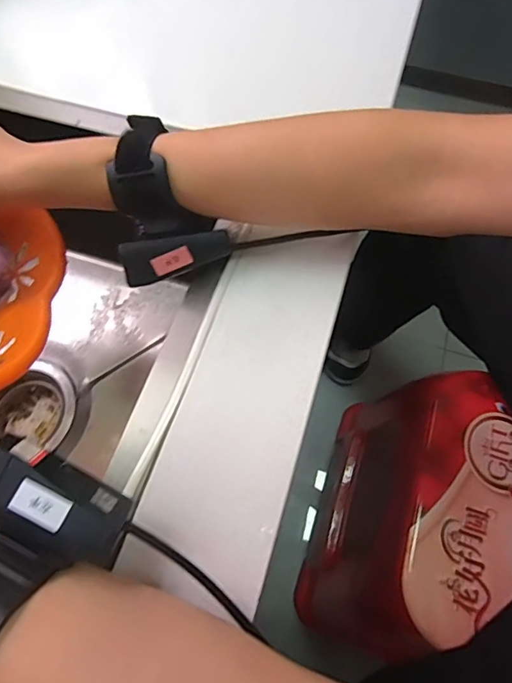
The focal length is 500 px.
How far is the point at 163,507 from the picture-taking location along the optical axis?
0.293 m

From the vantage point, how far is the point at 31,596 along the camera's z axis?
238mm

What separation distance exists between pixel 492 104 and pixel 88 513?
4.967 ft

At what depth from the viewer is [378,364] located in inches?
40.87

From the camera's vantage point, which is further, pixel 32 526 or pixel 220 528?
pixel 220 528

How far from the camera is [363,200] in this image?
27.0 cm

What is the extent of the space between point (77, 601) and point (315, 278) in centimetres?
21.2

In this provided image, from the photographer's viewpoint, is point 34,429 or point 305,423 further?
point 34,429

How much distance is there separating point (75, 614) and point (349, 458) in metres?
0.695

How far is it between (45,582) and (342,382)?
848mm

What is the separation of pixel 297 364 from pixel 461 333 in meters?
0.347

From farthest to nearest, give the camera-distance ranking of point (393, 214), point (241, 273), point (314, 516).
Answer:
point (314, 516), point (241, 273), point (393, 214)

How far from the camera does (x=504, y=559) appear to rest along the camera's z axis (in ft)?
1.722

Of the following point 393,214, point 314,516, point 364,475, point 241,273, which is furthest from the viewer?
point 314,516

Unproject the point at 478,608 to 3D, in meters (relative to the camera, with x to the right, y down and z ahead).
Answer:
(0.207, 0.238, 0.510)

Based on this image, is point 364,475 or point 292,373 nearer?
point 292,373

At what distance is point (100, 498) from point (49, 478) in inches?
0.98

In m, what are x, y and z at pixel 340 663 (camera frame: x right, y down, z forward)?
(0.130, 0.470, 0.851)

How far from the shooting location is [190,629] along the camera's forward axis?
9.60 inches

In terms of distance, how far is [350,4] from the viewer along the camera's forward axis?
84.7cm

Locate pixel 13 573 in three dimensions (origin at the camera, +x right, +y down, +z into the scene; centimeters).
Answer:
(-10.4, 9.6, 24.1)

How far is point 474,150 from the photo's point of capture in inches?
9.28

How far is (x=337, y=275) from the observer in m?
0.330
